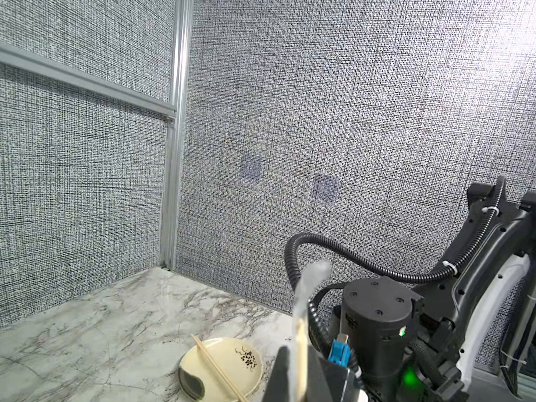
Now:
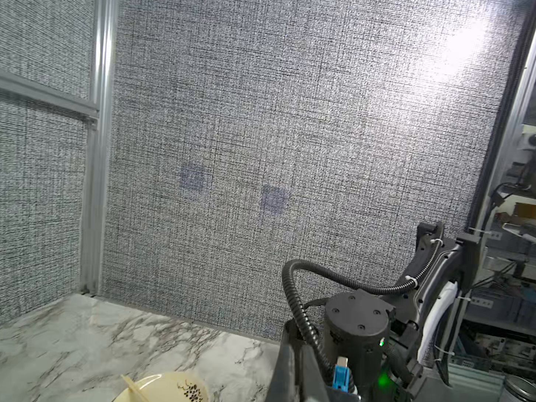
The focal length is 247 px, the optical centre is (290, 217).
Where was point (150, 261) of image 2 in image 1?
[214, 243]
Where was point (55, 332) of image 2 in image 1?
[143, 295]
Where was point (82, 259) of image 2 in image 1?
[161, 239]
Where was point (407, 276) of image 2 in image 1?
moved
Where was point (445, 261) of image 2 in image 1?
moved
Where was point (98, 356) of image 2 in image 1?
[173, 317]
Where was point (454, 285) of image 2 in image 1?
moved
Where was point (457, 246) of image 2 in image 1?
moved
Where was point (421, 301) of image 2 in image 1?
moved
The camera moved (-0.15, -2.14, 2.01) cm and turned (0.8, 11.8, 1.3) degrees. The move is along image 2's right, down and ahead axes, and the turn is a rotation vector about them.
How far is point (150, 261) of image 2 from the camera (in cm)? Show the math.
Match in image 1: (214, 243)
Lens distortion: small
Without the rotation = (214, 243) rotated by (-0.8, -11.8, -1.3) degrees = (154, 252)
Disparity in y = 252 - 261 = -9 px, too small to triangulate
Depth by eye ≈ 71.0 cm
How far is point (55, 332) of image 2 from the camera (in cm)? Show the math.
Match in image 1: (143, 295)
Lens distortion: small, but non-square pixels can throw off triangulation
Depth by eye ≈ 49.4 cm
